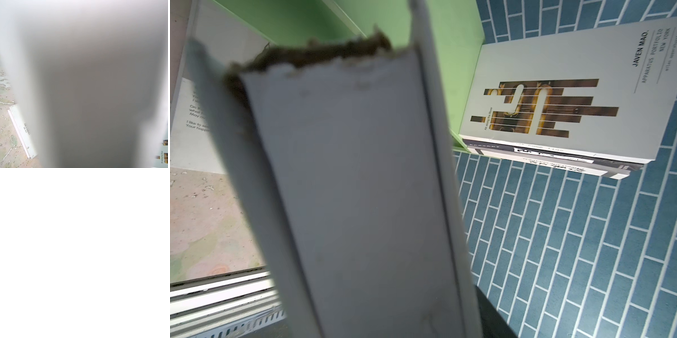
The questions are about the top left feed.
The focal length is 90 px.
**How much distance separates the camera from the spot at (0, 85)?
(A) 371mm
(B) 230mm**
(A) 371mm

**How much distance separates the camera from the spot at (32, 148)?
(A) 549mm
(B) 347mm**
(B) 347mm

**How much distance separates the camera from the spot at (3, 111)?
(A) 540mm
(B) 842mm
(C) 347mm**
(C) 347mm

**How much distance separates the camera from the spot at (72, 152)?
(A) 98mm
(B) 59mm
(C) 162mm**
(A) 98mm

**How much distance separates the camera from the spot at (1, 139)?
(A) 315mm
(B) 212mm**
(A) 315mm

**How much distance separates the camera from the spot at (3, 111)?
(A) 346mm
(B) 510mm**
(A) 346mm

